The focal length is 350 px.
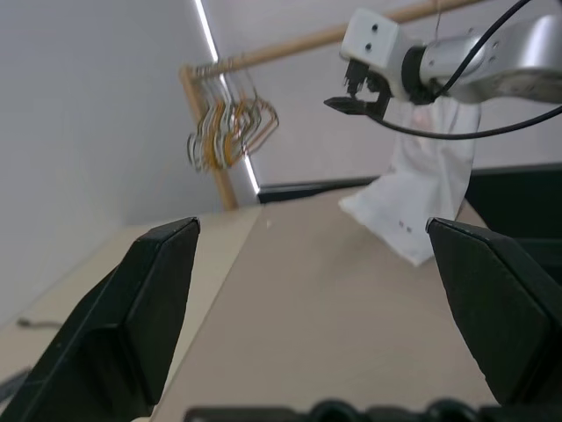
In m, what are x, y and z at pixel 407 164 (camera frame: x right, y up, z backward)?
(0.215, 0.080, -0.582)

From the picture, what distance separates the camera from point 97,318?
0.061 metres

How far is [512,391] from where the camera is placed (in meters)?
0.068

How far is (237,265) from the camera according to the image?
1.863ft

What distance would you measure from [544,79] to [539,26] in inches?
1.60

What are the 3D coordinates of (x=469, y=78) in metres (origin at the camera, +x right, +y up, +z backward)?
(0.174, 0.123, -0.315)

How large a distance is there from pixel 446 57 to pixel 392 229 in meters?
0.267

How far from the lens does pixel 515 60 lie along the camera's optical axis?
0.915 ft

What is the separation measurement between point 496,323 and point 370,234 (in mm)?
473

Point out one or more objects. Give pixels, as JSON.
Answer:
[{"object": "rack", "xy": [330, 37]}]

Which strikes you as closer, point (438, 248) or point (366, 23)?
point (438, 248)

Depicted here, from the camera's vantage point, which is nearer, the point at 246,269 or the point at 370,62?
the point at 370,62

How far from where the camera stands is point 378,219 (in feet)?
1.822

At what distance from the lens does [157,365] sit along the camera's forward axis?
7.2 cm

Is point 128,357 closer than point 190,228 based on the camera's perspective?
Yes

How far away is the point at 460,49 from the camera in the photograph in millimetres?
318

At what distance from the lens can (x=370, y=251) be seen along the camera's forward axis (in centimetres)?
49.3

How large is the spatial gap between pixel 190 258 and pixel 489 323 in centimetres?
7.4
